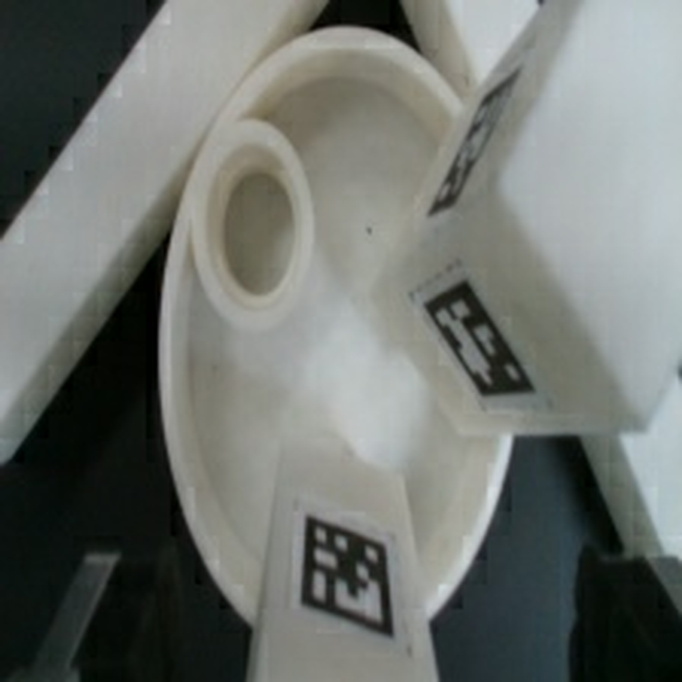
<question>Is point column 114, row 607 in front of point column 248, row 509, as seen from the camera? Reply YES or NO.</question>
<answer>YES</answer>
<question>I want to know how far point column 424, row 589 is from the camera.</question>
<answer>Point column 424, row 589 lies at roughly 0.144 meters from the camera.</answer>
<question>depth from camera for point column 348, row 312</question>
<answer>Seen from the camera, point column 348, row 312 lies at a depth of 0.155 meters.</answer>
